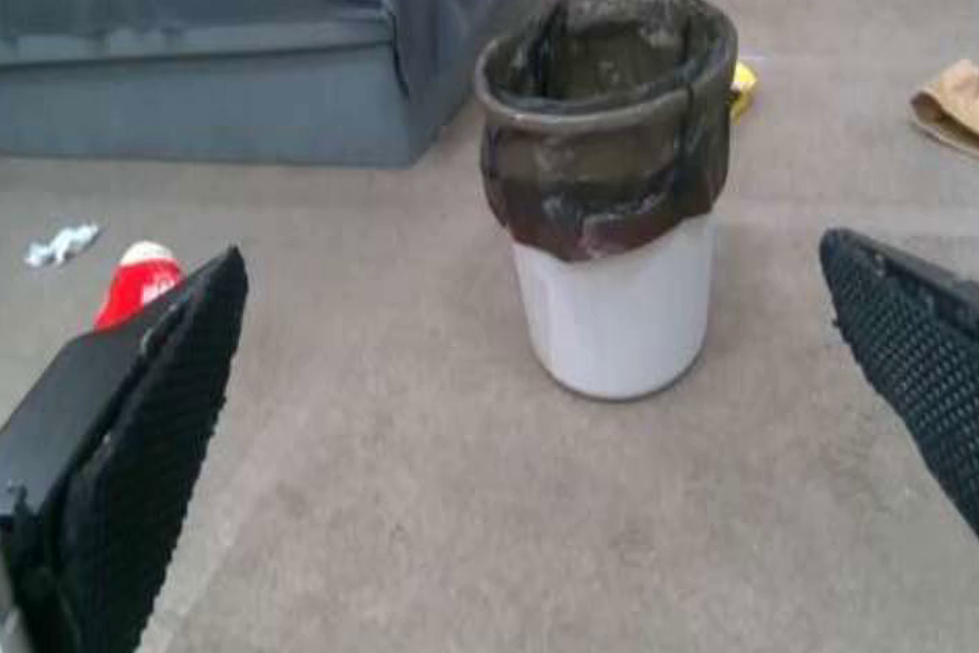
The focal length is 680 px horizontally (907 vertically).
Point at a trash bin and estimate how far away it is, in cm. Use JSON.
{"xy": [606, 151], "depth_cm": 57.3}
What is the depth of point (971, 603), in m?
0.464
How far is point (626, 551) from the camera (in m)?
0.534
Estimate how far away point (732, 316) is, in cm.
73.0
